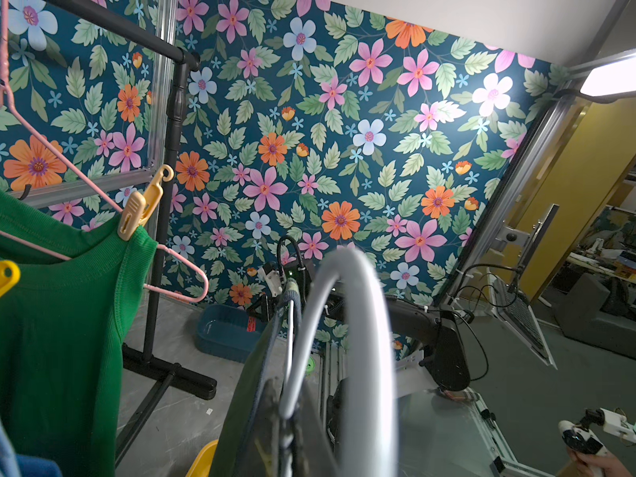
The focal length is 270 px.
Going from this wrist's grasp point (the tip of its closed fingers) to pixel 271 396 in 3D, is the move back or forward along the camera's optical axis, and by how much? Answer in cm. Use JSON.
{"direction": "back", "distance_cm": 1.8}

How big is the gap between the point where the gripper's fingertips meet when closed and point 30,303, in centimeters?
33.1

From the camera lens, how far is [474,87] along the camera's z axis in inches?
29.30

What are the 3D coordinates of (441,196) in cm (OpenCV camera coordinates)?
(36.1, -11.7, 84.1)

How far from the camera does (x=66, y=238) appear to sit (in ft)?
0.810

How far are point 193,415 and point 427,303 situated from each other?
783 millimetres

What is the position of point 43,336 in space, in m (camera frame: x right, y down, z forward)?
(-0.302, 0.101, 0.261)

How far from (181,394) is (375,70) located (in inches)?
37.64

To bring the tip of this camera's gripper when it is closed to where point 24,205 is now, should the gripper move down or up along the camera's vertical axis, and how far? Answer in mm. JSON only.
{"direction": "up", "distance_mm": 84}

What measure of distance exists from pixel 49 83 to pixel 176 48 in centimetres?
28.6

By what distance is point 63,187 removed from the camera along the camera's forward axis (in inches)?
20.94

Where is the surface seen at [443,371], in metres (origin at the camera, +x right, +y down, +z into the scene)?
(0.228, 0.231, 0.517)

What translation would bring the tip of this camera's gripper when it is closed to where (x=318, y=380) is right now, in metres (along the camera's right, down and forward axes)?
(0.008, 0.381, 0.772)

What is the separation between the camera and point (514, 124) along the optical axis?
769mm

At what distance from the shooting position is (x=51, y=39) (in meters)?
0.441

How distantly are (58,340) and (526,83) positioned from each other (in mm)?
1047

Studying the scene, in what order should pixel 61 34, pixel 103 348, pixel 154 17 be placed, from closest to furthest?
pixel 103 348 → pixel 61 34 → pixel 154 17

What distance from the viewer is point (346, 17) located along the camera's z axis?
705 millimetres

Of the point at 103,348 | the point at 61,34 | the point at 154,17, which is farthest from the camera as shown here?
the point at 154,17

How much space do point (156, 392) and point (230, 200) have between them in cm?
55.3

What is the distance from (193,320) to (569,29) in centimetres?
128.0

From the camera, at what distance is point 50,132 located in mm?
487

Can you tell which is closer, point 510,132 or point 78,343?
point 78,343

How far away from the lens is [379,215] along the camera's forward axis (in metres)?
0.871

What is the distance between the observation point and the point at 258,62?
0.744 meters

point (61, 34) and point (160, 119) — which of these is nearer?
point (61, 34)

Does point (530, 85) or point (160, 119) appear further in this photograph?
point (160, 119)
